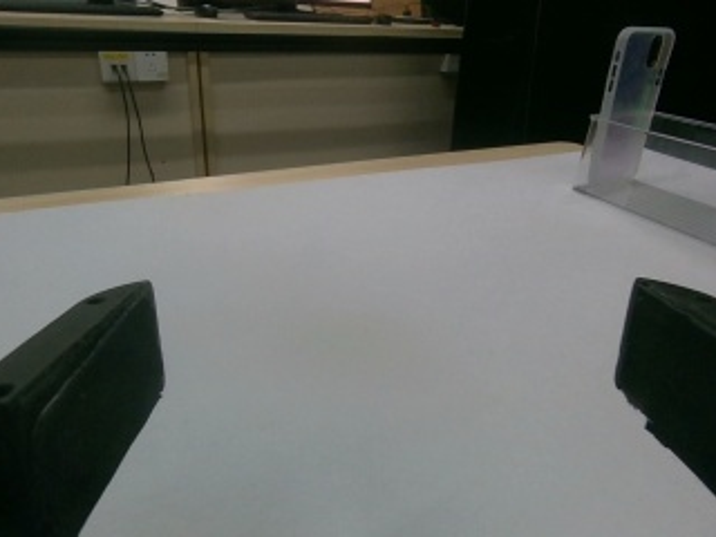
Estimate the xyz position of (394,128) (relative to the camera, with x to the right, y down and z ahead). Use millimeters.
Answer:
(140, -535, 1862)

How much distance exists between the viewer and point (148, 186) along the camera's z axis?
0.477 metres

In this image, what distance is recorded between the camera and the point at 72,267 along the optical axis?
0.986ft

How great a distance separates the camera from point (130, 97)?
1305mm

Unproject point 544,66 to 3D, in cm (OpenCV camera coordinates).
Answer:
(49.9, -54.2, 131.2)

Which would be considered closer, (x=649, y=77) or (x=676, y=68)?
(x=649, y=77)

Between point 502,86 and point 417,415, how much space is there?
1418 millimetres

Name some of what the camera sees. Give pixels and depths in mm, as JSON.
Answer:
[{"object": "socket", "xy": [133, 66], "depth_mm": 1264}]

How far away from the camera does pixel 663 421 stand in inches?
3.31

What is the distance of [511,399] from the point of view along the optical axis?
0.231 m

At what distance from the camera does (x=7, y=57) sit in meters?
1.123

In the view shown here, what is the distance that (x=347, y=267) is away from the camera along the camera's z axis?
1.075ft

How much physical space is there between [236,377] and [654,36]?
472 mm

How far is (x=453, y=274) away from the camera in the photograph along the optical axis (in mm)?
330

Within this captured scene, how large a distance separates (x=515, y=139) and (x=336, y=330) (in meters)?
1.342

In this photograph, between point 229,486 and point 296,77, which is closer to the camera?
point 229,486

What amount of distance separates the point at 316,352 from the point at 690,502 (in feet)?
0.548

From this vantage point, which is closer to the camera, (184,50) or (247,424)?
(247,424)
